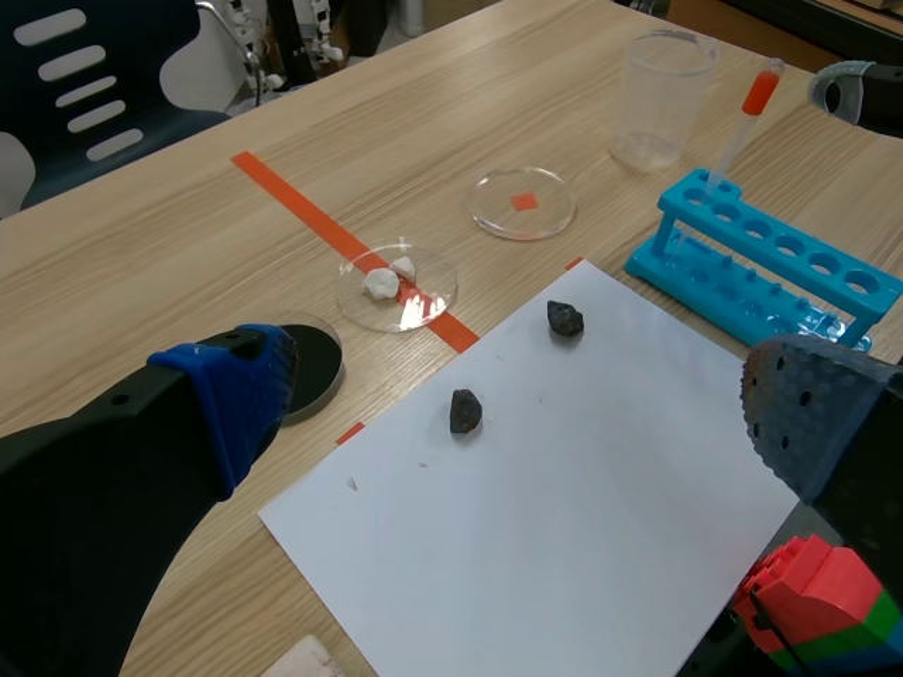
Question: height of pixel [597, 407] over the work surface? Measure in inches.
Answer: Its height is 0.0 in.

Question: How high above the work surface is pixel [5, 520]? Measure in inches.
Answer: It's 10.0 in up.

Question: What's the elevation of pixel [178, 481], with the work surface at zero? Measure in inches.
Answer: It's 9.1 in up.

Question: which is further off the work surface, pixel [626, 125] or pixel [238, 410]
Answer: Pixel [238, 410] is higher.

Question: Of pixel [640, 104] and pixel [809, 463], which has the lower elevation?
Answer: Pixel [640, 104] is lower.

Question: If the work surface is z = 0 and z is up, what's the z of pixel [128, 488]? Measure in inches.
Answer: It's 9.4 in up.

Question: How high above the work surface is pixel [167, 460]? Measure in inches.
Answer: Its height is 9.3 in.

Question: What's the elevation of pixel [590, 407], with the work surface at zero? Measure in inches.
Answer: Its height is 0.0 in.

